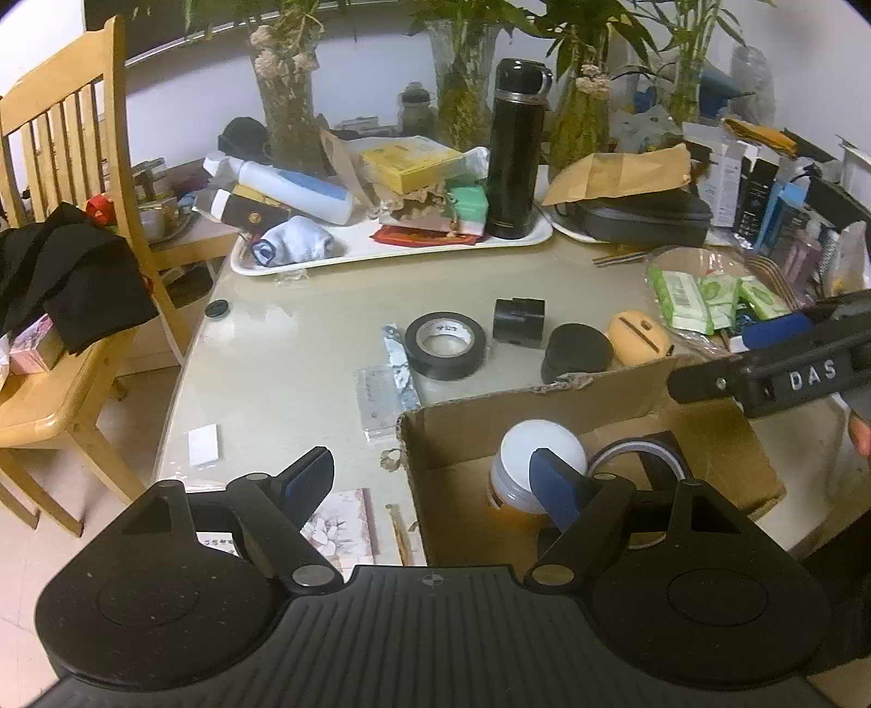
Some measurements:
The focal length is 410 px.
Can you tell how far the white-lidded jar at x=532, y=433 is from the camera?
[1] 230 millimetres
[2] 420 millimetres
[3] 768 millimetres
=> 1
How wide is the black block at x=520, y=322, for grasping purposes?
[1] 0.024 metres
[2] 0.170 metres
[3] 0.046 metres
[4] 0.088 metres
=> 3
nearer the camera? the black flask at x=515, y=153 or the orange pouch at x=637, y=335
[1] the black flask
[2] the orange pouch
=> 2
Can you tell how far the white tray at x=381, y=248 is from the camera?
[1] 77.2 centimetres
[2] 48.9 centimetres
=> 2
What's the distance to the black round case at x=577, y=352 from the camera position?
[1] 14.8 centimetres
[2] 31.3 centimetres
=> 2
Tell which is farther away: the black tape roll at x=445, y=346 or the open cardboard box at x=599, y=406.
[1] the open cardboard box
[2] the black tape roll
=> 2
